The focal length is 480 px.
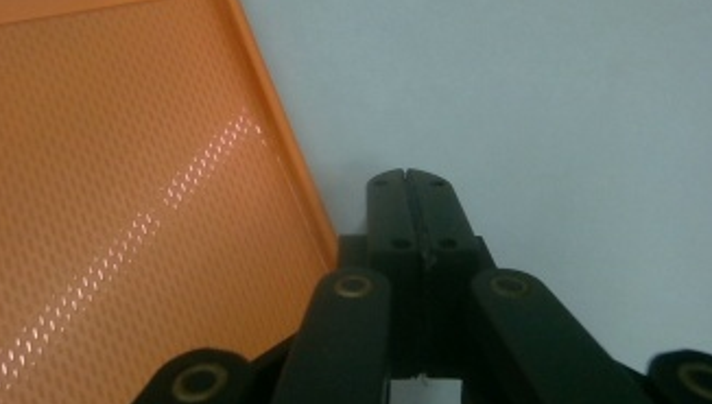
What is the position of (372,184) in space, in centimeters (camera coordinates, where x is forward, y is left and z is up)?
(9.5, -0.3, 0.4)

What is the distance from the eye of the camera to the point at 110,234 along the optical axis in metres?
0.100

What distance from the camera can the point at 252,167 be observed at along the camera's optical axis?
0.368 feet

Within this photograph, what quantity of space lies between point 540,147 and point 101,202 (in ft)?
0.378

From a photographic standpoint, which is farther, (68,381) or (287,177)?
(287,177)

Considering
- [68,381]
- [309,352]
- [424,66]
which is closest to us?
[309,352]

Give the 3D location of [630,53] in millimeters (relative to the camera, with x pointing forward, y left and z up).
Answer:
(159, -94, 51)

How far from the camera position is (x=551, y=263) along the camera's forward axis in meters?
0.127

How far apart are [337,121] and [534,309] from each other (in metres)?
0.074

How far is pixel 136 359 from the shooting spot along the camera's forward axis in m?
0.091

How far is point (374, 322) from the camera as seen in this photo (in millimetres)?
63

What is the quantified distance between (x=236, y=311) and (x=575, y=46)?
133 millimetres

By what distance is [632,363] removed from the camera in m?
0.125

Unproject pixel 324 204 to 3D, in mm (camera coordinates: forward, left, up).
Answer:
(115, 8, 0)

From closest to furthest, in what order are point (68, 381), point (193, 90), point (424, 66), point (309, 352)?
point (309, 352), point (68, 381), point (193, 90), point (424, 66)

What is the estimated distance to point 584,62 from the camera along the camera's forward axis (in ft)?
0.500

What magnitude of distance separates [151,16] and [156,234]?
0.055 metres

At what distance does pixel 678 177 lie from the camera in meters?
0.149

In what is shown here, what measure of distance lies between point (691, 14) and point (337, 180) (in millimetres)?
158

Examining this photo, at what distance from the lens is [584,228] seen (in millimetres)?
134

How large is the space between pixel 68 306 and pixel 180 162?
0.121 ft

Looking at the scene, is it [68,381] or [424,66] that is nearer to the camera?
[68,381]

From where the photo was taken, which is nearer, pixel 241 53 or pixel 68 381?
pixel 68 381
